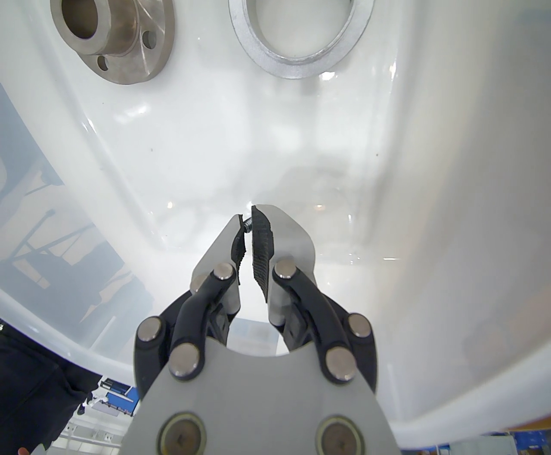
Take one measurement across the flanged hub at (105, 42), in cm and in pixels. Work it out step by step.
True span ~ 4.3 cm
Edges: (65, 42), (173, 42)
Span in pixels = 173 - 65 = 108 px
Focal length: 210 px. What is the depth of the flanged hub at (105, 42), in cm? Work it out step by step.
Depth = focal length * true span / span in pixels = 210 * 4.3 / 108 = 8.4 cm
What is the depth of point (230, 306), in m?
0.09
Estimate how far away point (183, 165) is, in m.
0.13
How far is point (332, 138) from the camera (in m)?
0.10
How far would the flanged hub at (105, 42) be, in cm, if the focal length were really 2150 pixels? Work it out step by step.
Depth = focal length * true span / span in pixels = 2150 * 4.3 / 108 = 85.6 cm
